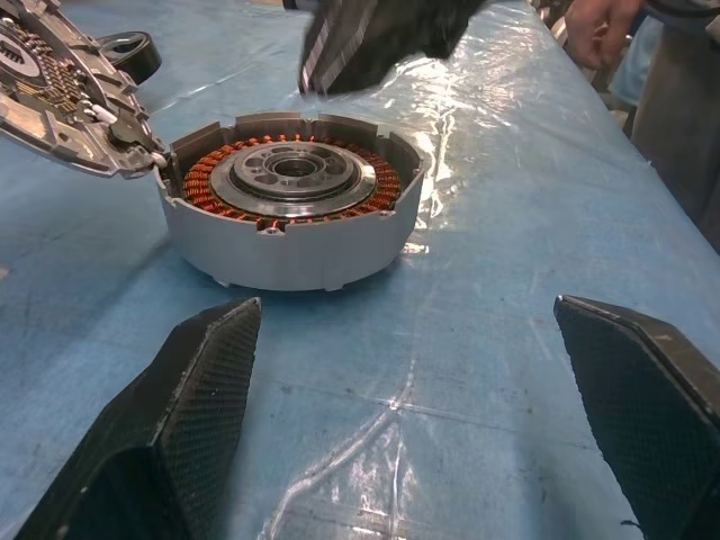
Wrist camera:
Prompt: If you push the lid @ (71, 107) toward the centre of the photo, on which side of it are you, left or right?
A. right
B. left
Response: B

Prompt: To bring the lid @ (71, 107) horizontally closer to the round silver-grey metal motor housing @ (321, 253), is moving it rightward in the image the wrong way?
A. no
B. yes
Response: A

